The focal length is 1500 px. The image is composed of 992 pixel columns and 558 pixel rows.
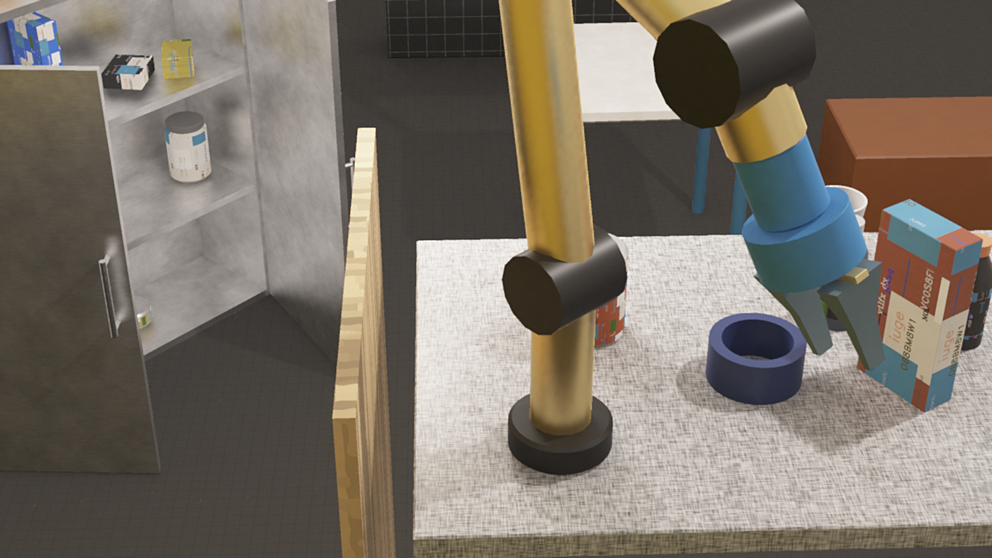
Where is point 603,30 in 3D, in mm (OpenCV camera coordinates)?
(227, -526, 3167)

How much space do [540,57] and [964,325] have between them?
55.1 cm

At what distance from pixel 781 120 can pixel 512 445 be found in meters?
0.532

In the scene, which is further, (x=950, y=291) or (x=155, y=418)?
(x=155, y=418)

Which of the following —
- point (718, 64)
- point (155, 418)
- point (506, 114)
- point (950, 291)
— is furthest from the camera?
point (506, 114)

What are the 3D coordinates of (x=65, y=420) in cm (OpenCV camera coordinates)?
(-74.4, 24.6, 259.4)

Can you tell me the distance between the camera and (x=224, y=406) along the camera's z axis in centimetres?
282.1

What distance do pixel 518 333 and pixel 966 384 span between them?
0.485 meters

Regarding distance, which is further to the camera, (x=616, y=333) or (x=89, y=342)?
(x=89, y=342)

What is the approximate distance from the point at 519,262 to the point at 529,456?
0.210 m

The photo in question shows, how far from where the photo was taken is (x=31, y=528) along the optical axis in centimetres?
253.4

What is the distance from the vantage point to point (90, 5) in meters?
2.790

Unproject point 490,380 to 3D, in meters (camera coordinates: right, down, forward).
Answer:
(-0.006, 0.108, 1.600)

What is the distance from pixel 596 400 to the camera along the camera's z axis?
1513 millimetres

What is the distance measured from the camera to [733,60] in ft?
3.357

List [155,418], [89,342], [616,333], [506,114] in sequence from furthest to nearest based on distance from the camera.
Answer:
1. [506,114]
2. [155,418]
3. [89,342]
4. [616,333]

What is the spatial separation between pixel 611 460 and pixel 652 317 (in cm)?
26.2

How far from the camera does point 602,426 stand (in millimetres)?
1477

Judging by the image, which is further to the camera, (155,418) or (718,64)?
(155,418)

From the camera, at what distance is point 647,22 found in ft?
3.630

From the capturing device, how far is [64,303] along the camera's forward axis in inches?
96.93

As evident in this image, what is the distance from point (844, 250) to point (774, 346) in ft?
1.735

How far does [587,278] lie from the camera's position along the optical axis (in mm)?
1368
